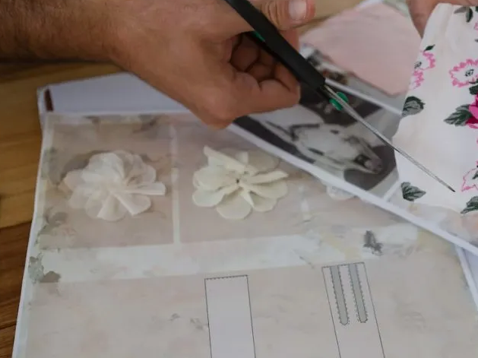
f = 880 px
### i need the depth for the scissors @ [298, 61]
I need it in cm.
Depth: 59.0 centimetres.

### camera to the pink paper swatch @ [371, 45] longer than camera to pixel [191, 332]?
yes

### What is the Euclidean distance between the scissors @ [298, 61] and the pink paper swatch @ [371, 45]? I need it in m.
0.125 metres

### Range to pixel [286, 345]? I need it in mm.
It's roughly 535 millimetres from the lens.

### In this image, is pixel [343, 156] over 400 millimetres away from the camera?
yes

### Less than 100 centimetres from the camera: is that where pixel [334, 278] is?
yes

